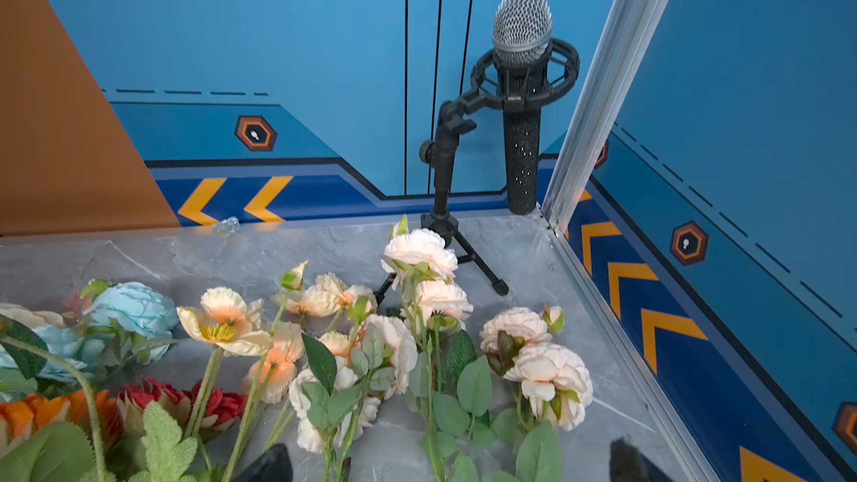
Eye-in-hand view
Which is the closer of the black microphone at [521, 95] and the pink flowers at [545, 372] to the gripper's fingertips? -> The pink flowers
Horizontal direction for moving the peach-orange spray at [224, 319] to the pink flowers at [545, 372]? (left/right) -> Right
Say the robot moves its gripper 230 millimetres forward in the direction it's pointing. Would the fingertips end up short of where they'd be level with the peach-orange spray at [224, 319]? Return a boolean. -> False
